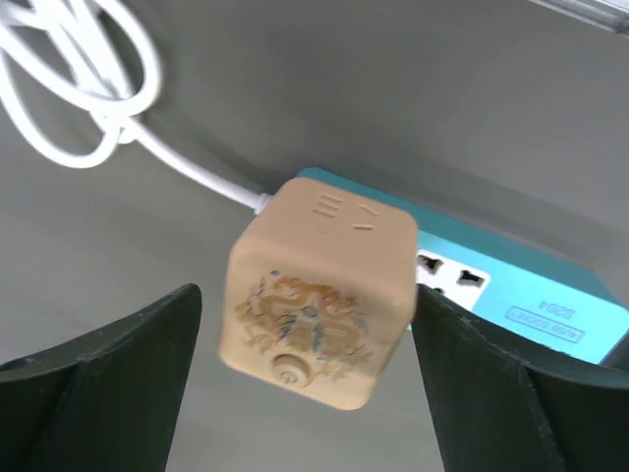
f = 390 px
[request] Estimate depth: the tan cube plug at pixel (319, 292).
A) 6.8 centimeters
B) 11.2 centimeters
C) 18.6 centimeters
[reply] B
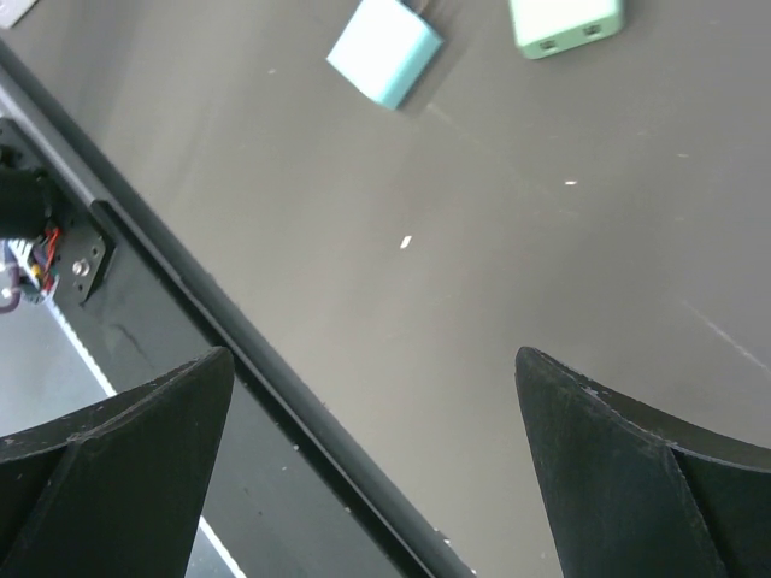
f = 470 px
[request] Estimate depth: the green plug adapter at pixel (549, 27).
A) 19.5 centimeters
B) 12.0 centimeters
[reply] A
